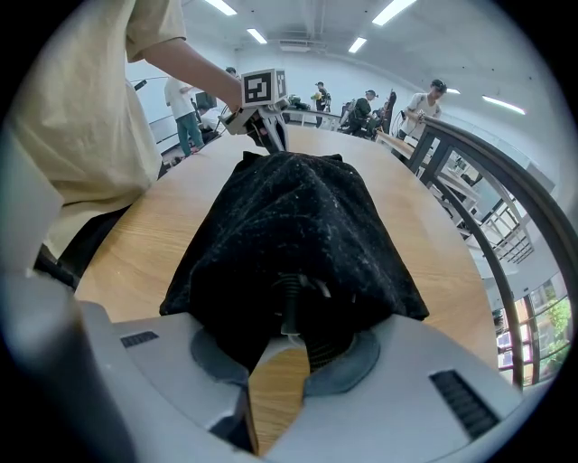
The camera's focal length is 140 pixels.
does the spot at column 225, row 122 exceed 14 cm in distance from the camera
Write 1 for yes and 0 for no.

1

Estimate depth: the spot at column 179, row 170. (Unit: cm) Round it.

It's roughly 28 cm from the lens.

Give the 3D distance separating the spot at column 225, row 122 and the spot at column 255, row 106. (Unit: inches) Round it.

They're about 4 in apart.

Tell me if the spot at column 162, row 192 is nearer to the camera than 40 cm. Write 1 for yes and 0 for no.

1

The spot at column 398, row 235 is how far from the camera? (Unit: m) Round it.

Maybe 0.19 m.

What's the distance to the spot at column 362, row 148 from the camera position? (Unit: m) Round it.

Looks like 0.49 m.

